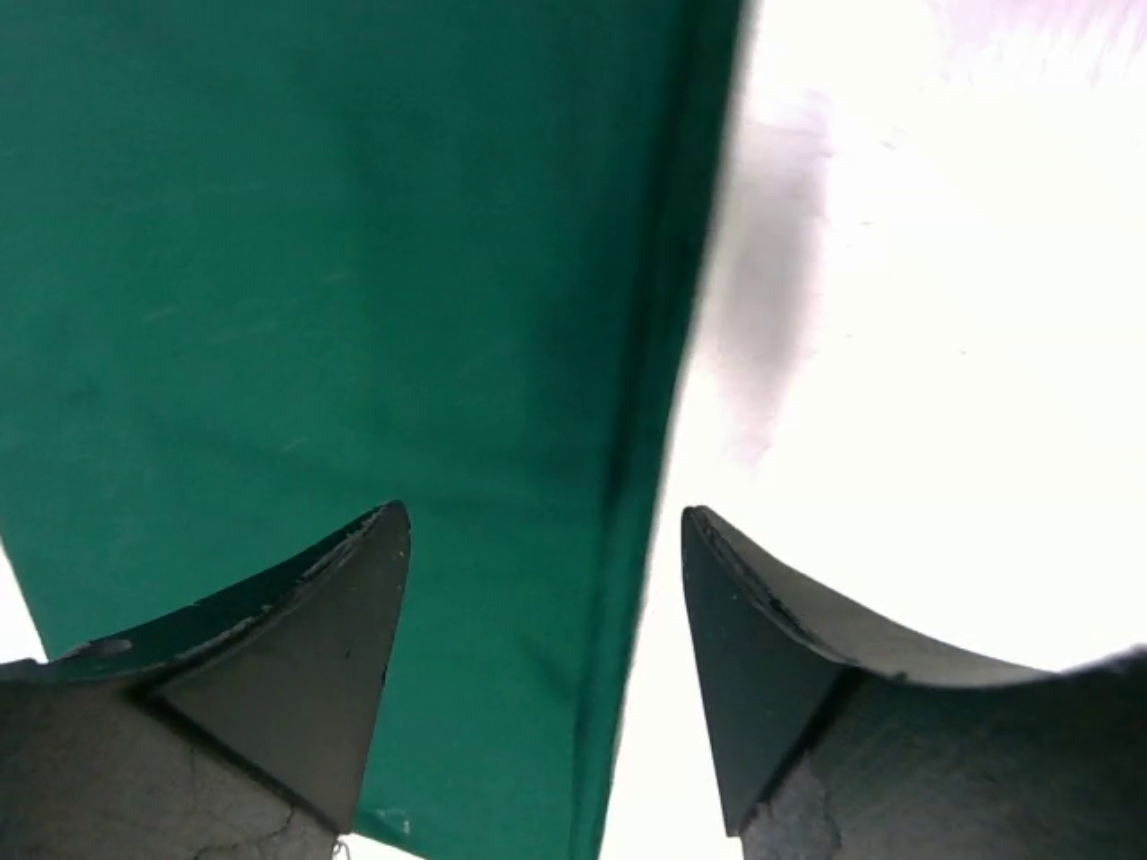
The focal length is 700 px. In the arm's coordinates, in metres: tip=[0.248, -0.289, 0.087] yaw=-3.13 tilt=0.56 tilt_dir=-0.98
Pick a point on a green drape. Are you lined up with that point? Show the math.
Green drape: at (344, 255)
Going straight down, the gripper lands at: (620, 410)
Gap right in the picture ≈ -0.083 m
Gap up in the picture ≈ 0.040 m
Picture right, in the arm's axes = (cos(yaw), sin(yaw)) = (cos(-3.13), sin(-3.13)) = (-1.000, -0.012)
Picture up, in the arm's axes = (-sin(yaw), cos(yaw)) = (0.012, -1.000)
Move = gap right · picture right + gap up · picture up = -0.083 · (-1.000, -0.012) + 0.040 · (0.012, -1.000) = (0.083, -0.039) m
Target = tip + move = (0.248, -0.289) + (0.083, -0.039) = (0.331, -0.328) m
Length of the move = √(0.083² + (-0.039)²) = 0.092 m
Lined up (within 0.02 m)? 0.092 ≥ 0.02, so no
